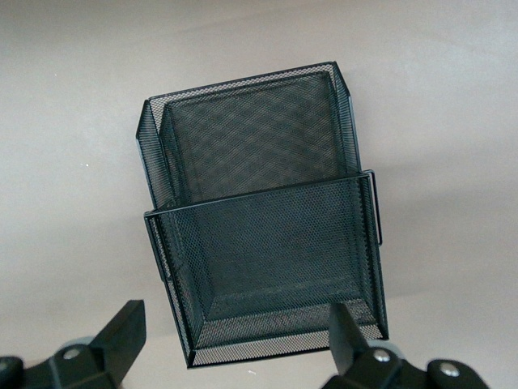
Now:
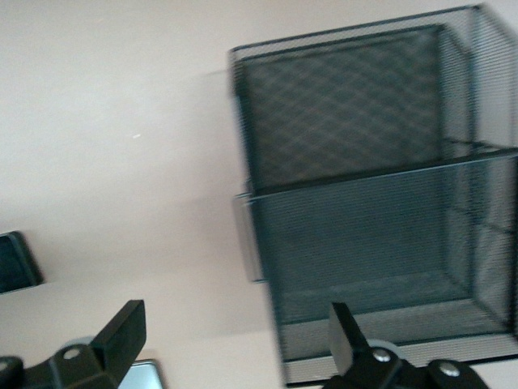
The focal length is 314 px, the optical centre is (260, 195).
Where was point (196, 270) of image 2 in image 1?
[140, 276]
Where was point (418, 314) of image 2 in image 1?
[314, 311]
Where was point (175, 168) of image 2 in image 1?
[119, 190]
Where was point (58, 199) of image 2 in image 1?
[25, 218]
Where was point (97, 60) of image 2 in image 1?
[53, 105]
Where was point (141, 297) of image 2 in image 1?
[95, 301]
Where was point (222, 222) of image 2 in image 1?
hidden
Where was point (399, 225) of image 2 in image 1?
[308, 236]
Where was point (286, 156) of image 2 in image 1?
[209, 179]
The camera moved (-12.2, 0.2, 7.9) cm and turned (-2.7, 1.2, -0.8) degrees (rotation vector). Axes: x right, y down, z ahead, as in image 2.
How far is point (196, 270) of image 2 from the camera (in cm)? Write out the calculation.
In image 1: (140, 276)
Lens distortion: small
Corrected for the turn = (140, 276) rotated by (2.7, -1.2, 0.8) degrees = (133, 259)
Shift in x = 133 - 196 = -63 px
Pixels from centre = 133 - 260 = -127 px
Depth = (focal length × move right - pixels from centre × move ahead) / shift = (314 × (-12.2) - (-127) × 7.9) / (-63) = (-3830.8 - (-1003.3)) / (-63) = -2827.5 / (-63) = 44.9 cm
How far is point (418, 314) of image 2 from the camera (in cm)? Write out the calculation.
In image 1: (314, 311)
Lens distortion: small
Corrected for the turn = (314, 311) rotated by (2.7, -1.2, 0.8) degrees = (305, 295)
Shift in x = 305 - 418 = -113 px
Pixels from centre = 305 - 260 = 45 px
Depth = (focal length × move right - pixels from centre × move ahead) / shift = (314 × (-12.2) - 45 × 7.9) / (-113) = (-3830.8 - 355.5) / (-113) = -4186.3 / (-113) = 37.0 cm
